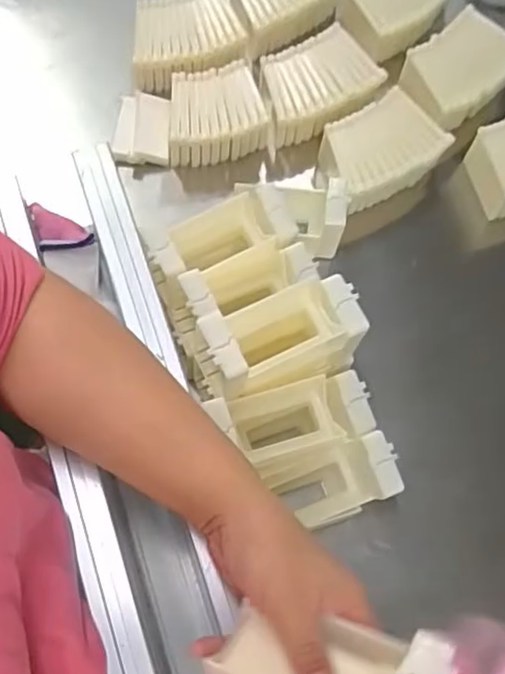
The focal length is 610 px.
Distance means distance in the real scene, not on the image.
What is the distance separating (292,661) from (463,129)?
1.985 ft

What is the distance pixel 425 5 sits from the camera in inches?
27.52

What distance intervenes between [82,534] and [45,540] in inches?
1.82

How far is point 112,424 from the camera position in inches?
12.66

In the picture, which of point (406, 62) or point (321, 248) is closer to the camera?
point (321, 248)

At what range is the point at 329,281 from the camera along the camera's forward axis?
1.574 ft

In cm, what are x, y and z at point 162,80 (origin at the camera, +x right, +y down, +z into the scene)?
(-9.7, -24.8, 68.0)

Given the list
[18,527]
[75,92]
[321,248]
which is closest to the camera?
[18,527]

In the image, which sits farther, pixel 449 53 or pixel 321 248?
pixel 449 53

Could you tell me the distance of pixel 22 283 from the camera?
325 millimetres

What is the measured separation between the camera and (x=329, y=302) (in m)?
0.477

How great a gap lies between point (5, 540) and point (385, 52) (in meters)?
0.635

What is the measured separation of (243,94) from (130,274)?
0.303 m

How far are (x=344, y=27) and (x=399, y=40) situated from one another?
5.7 centimetres

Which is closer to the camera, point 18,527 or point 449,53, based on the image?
point 18,527

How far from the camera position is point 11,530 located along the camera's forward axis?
10.51 inches

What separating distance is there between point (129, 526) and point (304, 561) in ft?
0.763

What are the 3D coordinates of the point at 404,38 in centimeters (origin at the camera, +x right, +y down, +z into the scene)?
(14.4, -28.3, 71.1)

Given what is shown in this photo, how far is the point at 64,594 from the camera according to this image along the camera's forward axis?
32.1cm

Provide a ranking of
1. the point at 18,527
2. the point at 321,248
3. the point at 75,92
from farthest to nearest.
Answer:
the point at 75,92 → the point at 321,248 → the point at 18,527

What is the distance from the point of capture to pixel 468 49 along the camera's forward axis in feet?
2.329

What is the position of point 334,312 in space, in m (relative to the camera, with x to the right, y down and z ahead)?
(0.058, -0.013, 0.476)

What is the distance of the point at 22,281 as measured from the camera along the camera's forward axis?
32.5 centimetres
